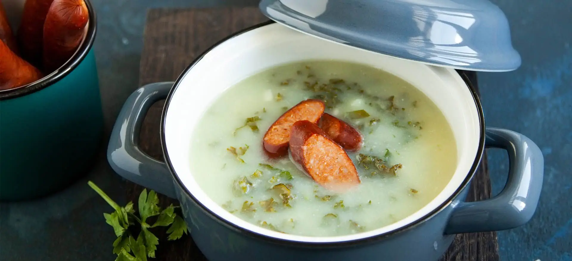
> What's the span of the white enamel rim @ (306, 48) along its longest direction (cm)? A rough figure will do.
Around 18 centimetres
> Next: the white enamel rim @ (306, 48) or the pot handle @ (130, 139), which is closer to the camera?
The pot handle
